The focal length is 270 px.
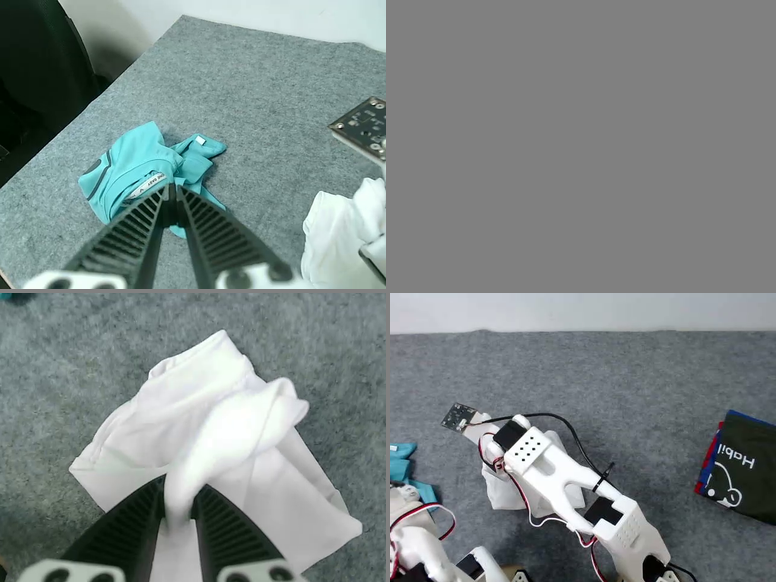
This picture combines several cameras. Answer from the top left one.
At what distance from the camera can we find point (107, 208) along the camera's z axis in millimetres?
332

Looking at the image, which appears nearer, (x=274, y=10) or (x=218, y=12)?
(x=274, y=10)

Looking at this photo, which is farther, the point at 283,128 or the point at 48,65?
the point at 48,65

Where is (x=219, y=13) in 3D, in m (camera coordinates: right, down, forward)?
(0.059, -0.279, 0.579)

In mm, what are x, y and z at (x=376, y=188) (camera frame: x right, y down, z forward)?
(158, 37, 234)

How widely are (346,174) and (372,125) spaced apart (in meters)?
0.208

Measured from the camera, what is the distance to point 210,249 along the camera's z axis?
0.287 ft

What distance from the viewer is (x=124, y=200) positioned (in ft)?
1.082

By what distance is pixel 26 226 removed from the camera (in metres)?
0.386

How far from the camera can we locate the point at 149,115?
46.7 cm

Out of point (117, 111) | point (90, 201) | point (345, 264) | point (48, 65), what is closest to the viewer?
point (345, 264)

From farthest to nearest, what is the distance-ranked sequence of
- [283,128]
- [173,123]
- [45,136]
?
[45,136], [173,123], [283,128]

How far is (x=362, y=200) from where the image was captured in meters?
0.237

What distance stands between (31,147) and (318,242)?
3.399 ft

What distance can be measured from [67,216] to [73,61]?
14.76 inches

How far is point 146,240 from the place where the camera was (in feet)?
0.302

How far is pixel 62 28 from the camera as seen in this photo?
57.2 centimetres

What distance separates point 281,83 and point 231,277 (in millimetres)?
424

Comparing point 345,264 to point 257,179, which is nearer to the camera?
point 345,264

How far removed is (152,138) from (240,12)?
0.351 m

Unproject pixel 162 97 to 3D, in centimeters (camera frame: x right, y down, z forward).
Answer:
(-5.2, -8.5, 48.7)

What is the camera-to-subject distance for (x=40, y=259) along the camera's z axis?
0.353m

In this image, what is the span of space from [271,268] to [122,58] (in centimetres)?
93.2
